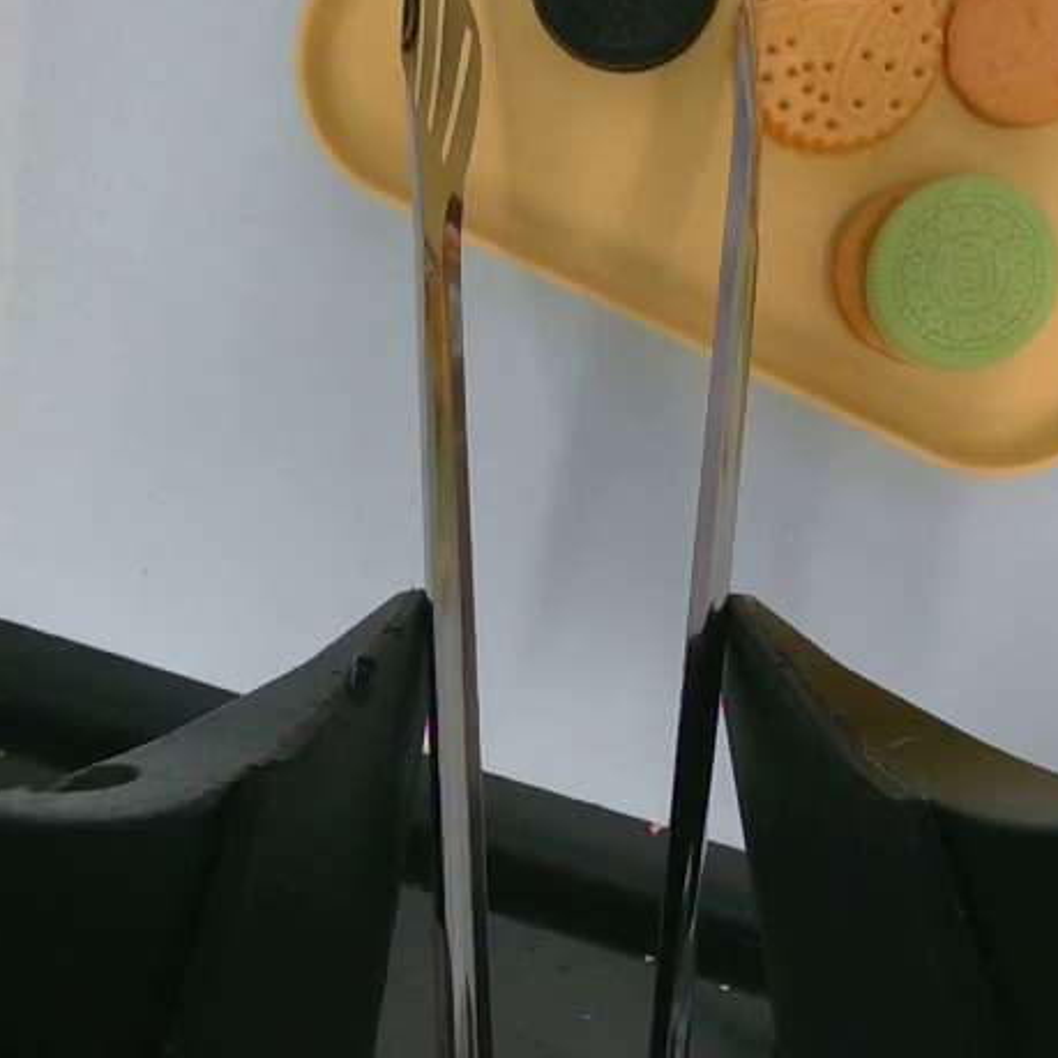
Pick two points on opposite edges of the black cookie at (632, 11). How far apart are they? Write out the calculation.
Physical size ≈ 4.1 cm
Endpoints: (538, 11), (711, 11)
Size in the image = 711 - 538 = 173 px
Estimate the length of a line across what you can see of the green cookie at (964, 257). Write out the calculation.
Physical size ≈ 4.4 cm
Endpoints: (964, 176), (964, 369)
Size in the image = 369 - 176 = 193 px
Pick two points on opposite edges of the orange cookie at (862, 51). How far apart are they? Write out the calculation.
Physical size ≈ 4.0 cm
Endpoints: (761, 51), (941, 51)
Size in the image = 941 - 761 = 180 px
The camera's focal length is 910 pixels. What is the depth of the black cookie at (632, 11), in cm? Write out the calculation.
Depth = focal length · physical size / size in the image = 910 · 4.1 / 173 = 21.6 cm
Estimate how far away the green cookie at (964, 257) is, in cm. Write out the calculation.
Depth = focal length · physical size / size in the image = 910 · 4.4 / 193 = 20.7 cm
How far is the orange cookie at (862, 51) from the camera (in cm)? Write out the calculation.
Depth = focal length · physical size / size in the image = 910 · 4.0 / 180 = 20.2 cm
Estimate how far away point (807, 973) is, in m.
0.091
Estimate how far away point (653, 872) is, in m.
0.264
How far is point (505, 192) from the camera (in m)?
0.229
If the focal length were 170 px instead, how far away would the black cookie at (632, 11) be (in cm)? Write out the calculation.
Depth = focal length · physical size / size in the image = 170 · 4.1 / 173 = 4.0 cm
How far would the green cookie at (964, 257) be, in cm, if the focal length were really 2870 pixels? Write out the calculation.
Depth = focal length · physical size / size in the image = 2870 · 4.4 / 193 = 65.4 cm
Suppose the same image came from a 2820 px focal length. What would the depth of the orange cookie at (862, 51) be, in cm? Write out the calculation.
Depth = focal length · physical size / size in the image = 2820 · 4.0 / 180 = 62.7 cm
